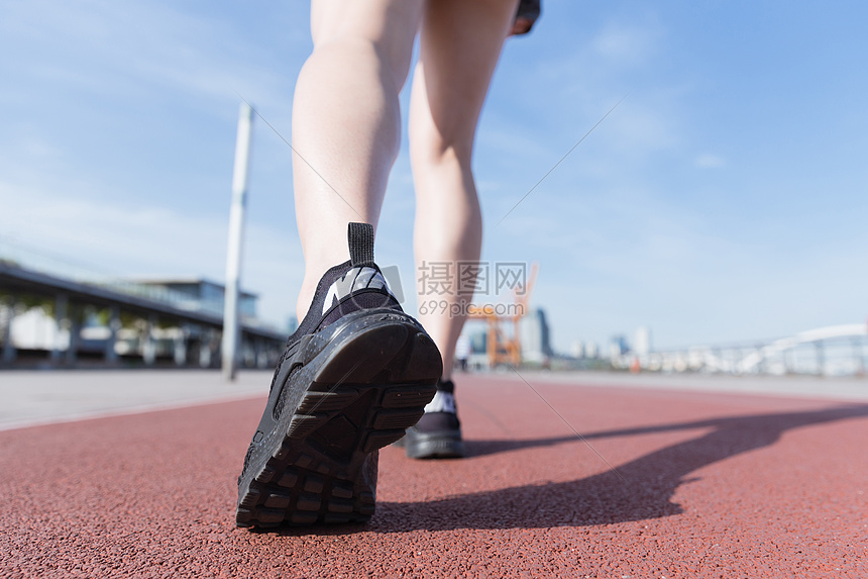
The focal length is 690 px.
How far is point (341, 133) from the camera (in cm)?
55.2
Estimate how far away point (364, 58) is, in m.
0.561
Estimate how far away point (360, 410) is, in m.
0.539
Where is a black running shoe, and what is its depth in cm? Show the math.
Position in the image: (338, 399)
Opposite edges: (287, 523), (371, 229)
Size in pixels = √((371 - 287)² + (523 - 229)²) = 306 px
Actual size ≈ 24.0 cm
Distance = focal length · actual size / size in pixels = 690 · 24.0 / 306 = 54.1 cm
